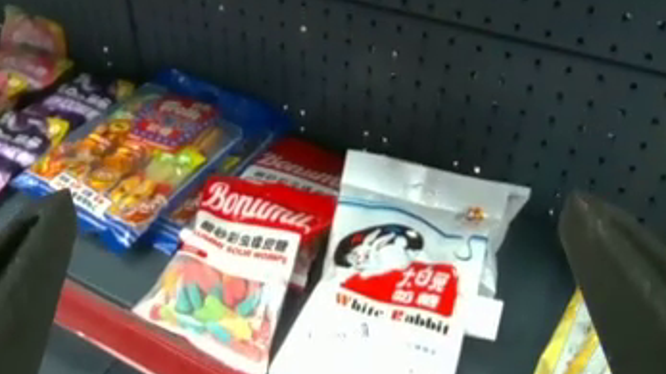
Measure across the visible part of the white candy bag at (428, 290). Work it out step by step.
Physical span ≈ 14.0 cm
Opposite edges: (325, 266), (499, 307)
Apparent span = √((499 − 325)² + (307 − 266)²) = 179 px
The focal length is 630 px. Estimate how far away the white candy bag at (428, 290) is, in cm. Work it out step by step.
Distance from the camera = focal length × physical span ÷ apparent span = 630 × 14.0 ÷ 179 = 49.3 cm
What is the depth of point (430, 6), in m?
0.544
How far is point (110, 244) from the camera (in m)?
0.583
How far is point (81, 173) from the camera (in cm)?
61.7
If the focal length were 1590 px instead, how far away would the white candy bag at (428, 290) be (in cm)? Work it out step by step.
Distance from the camera = focal length × physical span ÷ apparent span = 1590 × 14.0 ÷ 179 = 124.4 cm
